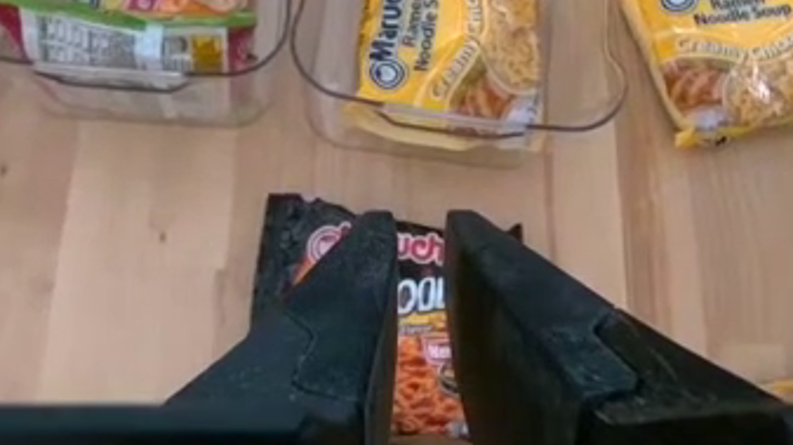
quick check: the green packet @ (74,38) left or right of the tool tip
Use a full sentence.
Horizontally, the green packet @ (74,38) is offset from the gripper to the left.
Distance, please: fingertips to the yellow packet @ (740,45). Use a full sentence.
The Euclidean distance from the gripper fingertips to the yellow packet @ (740,45) is 431 mm.
How far from the camera would you say the green packet @ (74,38) is? Use a full sentence.
The green packet @ (74,38) sits 339 mm from the camera.
